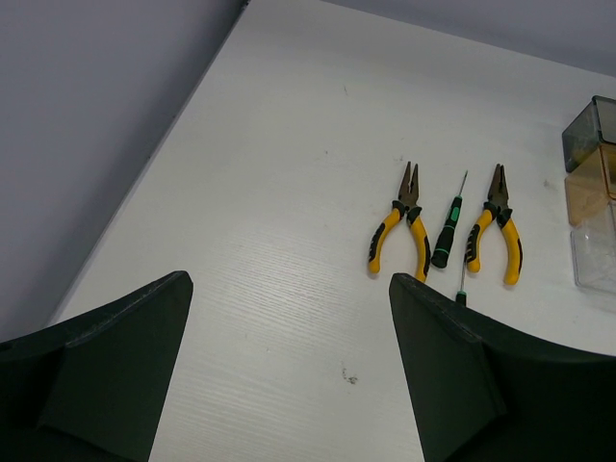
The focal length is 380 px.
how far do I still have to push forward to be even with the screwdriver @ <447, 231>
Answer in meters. 0.191 m
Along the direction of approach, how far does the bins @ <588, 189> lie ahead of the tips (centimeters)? 23.7 cm
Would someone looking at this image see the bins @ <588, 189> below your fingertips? no
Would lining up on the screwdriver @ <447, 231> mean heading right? yes
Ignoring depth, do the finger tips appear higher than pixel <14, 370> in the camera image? yes
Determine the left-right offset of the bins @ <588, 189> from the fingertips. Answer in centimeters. right by 33.4 cm
